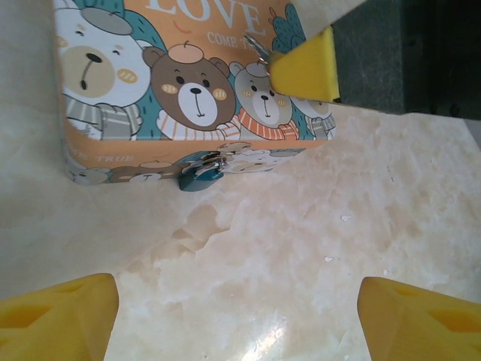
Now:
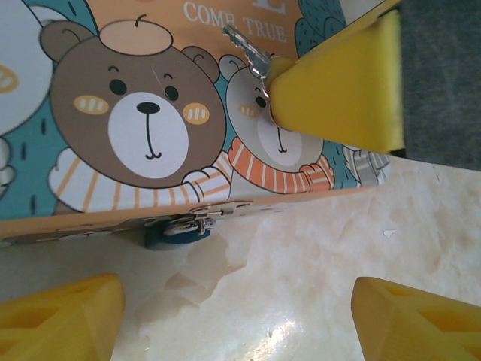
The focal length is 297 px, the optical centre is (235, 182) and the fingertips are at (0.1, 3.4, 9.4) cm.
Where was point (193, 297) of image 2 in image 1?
[191, 246]
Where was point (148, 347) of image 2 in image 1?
[159, 275]
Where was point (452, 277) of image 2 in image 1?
[399, 258]
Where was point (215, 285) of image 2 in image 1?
[207, 239]
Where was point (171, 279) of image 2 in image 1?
[176, 232]
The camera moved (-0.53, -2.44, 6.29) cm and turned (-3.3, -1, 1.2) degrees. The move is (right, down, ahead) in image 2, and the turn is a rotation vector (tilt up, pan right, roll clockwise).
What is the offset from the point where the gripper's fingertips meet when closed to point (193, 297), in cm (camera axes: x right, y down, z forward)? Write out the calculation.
In image 1: (191, 246)
Lens distortion: small
Corrected for the turn = (191, 246) rotated by (3.3, 1, -1.2) degrees = (198, 229)
Shift in y = 229 − 297 = -68 px
Pixels from centre = 229 − 182 = 47 px
Depth = (focal length × move down − pixels from centre × move ahead) ÷ shift = (297 × (-2.44) − 47 × 6.29) ÷ (-68) = (-724.68 − 295.63) ÷ (-68) = -1020.31 ÷ (-68) = 15.0 cm
Right of the camera = (x − centre x) × depth ÷ focal length = (193 − 235) × 15.0 ÷ 297 = -2.1 cm
Down from the camera = (y − centre y) × depth ÷ focal length = (297 − 182) × 15.0 ÷ 297 = 5.8 cm
Offset = (right, down, depth) − fingertips = (-2.1, 5.8, 15.0) − (0.1, 3.4, 9.4) = (-2.2, 2.4, 5.6) cm
Between the fingers? no
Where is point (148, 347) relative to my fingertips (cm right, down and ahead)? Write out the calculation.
In image 1: (159, 275)
Lens distortion: small
Corrected for the turn = (159, 275) rotated by (3.3, 1, -1.2) degrees = (167, 258)
Shift in y = 258 − 347 = -89 px
Pixels from centre = 258 − 182 = 76 px
Depth = (focal length × move down − pixels from centre × move ahead) ÷ shift = (297 × (-2.44) − 76 × 6.29) ÷ (-89) = (-724.68 − 478.04) ÷ (-89) = -1202.72 ÷ (-89) = 13.5 cm
Right of the camera = (x − centre x) × depth ÷ focal length = (148 − 235) × 13.5 ÷ 297 = -4.0 cm
Down from the camera = (y − centre y) × depth ÷ focal length = (347 − 182) × 13.5 ÷ 297 = 7.5 cm
Offset = (right, down, depth) − fingertips = (-4.0, 7.5, 13.5) − (0.1, 3.4, 9.4) = (-4.1, 4.1, 4.1) cm
Between the fingers? no
